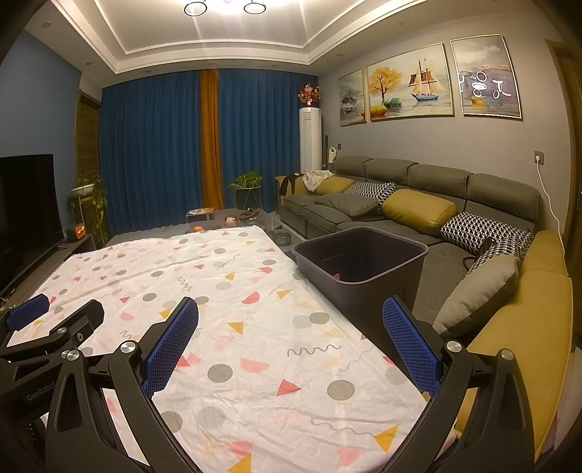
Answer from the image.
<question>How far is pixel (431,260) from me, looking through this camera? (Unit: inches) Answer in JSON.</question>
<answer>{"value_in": 40.5}</answer>
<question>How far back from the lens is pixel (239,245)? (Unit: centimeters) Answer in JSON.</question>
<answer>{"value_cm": 63.3}</answer>
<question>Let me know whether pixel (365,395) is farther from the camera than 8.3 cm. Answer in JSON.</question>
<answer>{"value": true}</answer>
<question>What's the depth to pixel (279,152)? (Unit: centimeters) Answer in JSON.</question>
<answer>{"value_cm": 341.8}</answer>
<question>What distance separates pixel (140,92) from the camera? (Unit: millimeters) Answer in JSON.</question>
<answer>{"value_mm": 2282}</answer>
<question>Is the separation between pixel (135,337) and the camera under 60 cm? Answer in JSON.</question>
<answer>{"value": true}</answer>
